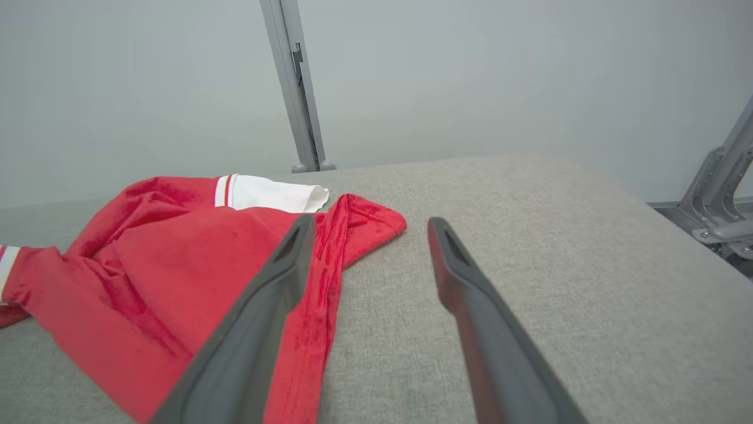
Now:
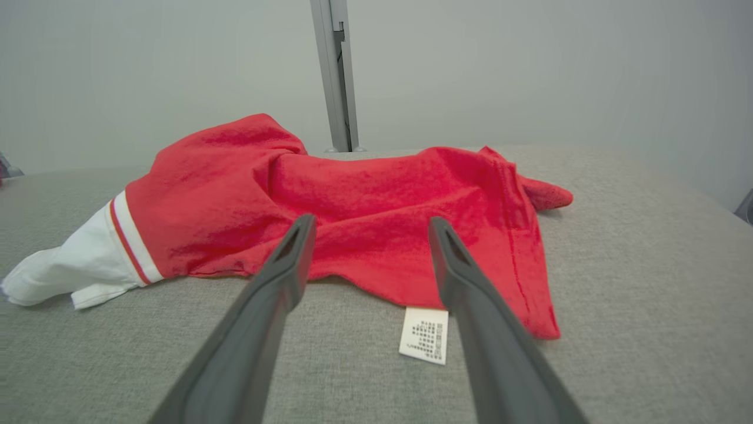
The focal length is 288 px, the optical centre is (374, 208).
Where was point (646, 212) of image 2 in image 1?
[574, 220]
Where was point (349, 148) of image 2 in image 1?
[317, 165]
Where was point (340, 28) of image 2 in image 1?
[297, 49]
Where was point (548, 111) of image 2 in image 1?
[503, 118]
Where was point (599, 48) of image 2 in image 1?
[544, 57]
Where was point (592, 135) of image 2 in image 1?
[546, 137]
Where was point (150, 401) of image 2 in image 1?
out of view
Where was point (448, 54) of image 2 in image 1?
[403, 71]
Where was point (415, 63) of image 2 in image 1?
[372, 81]
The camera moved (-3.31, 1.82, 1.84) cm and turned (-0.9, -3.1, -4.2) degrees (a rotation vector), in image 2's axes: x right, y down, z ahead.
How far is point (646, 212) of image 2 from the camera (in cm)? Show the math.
Same point in image 1: (574, 220)
Lens distortion: too large to triangulate
Depth by eye ≈ 24.4 cm
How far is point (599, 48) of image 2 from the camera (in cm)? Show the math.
Same point in image 1: (544, 57)
Lens distortion: too large to triangulate
Depth by eye ≈ 54.4 cm
